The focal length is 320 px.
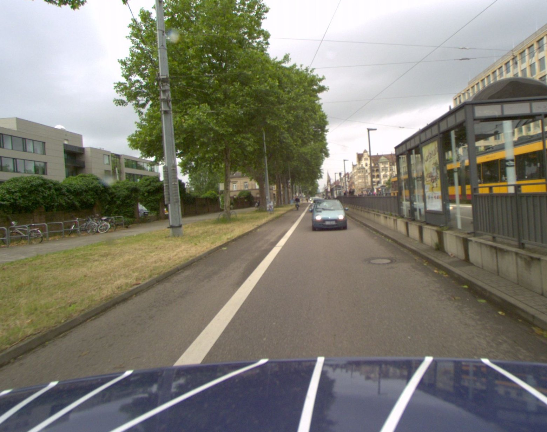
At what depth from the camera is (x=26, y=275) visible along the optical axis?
9.14 metres

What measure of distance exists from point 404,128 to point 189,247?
48.3 ft

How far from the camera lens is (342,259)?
819 centimetres

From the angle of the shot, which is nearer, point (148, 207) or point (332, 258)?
point (332, 258)

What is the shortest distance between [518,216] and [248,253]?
25.0ft

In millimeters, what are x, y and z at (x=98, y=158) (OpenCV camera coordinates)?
(-39040, -13609, 80380)

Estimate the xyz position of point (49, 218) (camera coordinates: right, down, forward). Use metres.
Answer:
(-12.38, 0.03, 20.45)

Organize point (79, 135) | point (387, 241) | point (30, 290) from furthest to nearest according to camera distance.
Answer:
point (79, 135), point (387, 241), point (30, 290)

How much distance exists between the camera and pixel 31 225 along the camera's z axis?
19.3 m

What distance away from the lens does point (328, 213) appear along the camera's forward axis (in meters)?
15.1

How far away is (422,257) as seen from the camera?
7165mm

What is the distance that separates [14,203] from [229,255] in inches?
559

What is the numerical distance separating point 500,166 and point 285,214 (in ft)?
60.8

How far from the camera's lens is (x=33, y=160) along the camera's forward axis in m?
64.2

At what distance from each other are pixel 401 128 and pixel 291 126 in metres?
6.89

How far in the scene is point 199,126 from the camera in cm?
1800

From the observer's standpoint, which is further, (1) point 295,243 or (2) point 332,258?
(1) point 295,243

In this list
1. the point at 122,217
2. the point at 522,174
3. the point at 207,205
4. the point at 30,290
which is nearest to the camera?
the point at 30,290

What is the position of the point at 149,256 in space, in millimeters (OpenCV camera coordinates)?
(-3635, 1209, 10546)

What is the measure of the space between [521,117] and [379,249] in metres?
5.03

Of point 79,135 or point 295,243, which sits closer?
point 295,243

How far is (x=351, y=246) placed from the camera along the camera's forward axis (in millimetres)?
9999

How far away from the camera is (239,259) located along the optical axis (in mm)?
9421
